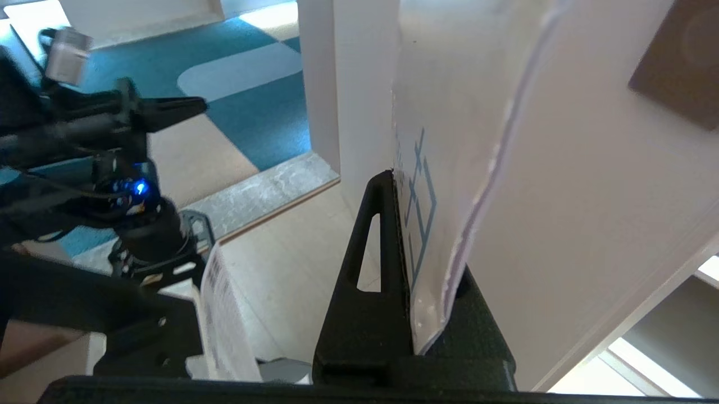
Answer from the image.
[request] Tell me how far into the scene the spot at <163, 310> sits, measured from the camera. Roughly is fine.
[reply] about 24 centimeters
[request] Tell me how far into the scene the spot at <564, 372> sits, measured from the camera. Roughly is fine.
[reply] about 48 centimeters
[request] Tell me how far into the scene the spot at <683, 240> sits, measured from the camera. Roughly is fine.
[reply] about 29 centimeters
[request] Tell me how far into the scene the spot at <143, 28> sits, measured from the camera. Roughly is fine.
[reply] about 253 centimeters
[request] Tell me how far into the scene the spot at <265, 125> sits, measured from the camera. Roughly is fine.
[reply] about 175 centimeters
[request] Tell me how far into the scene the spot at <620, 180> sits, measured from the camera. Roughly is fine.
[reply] about 33 centimeters
